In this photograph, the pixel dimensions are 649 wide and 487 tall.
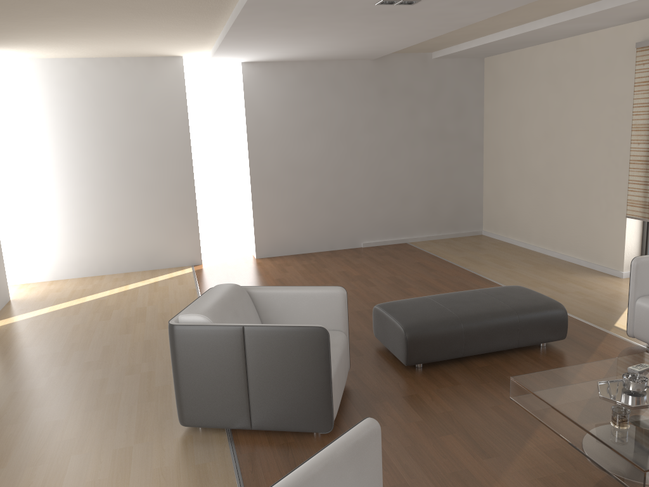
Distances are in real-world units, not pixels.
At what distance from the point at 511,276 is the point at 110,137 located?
16.1 feet

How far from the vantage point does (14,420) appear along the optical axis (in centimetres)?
346

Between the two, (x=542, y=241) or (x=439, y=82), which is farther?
(x=439, y=82)

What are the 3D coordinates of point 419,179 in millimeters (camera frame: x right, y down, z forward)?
(1344, -907, 7922)

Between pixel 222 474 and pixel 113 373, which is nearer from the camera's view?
pixel 222 474

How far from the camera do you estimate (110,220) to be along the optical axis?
22.7ft

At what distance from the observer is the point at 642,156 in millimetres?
5396

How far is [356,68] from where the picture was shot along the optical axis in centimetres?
739

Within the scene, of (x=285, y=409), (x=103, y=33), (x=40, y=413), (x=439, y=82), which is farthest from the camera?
(x=439, y=82)

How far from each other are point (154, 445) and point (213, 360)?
1.92 feet

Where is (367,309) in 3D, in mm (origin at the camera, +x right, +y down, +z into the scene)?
(403, 609, 5215)

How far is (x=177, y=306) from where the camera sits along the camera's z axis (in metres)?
5.58

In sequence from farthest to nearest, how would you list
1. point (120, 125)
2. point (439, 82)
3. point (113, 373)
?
point (439, 82), point (120, 125), point (113, 373)

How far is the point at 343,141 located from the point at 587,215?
3136mm

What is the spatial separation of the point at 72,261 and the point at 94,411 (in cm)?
383

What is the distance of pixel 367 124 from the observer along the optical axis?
757 cm

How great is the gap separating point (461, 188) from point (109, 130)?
15.8 ft

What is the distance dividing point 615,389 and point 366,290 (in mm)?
3148

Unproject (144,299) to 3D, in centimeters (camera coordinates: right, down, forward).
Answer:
(-188, 59, 587)

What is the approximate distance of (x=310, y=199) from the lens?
7.54 metres

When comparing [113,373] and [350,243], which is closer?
[113,373]

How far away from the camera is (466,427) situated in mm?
3122

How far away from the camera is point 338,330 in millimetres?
3652
